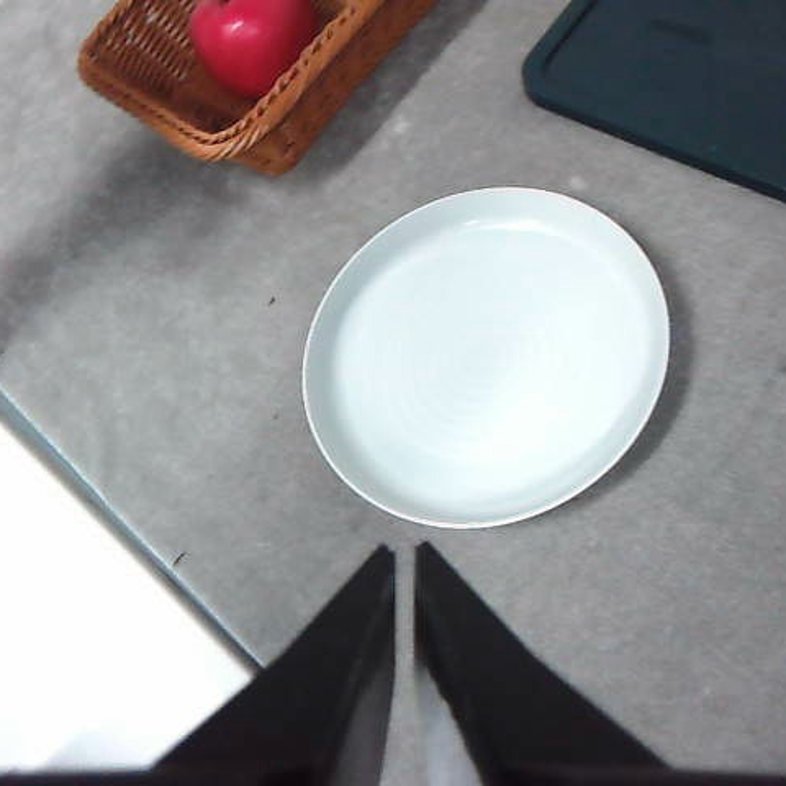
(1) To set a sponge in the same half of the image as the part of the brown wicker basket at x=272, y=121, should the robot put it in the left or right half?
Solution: left
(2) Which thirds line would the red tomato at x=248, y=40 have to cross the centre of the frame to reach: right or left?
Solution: right
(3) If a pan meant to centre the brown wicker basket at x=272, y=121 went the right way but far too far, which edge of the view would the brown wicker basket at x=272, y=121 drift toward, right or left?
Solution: right
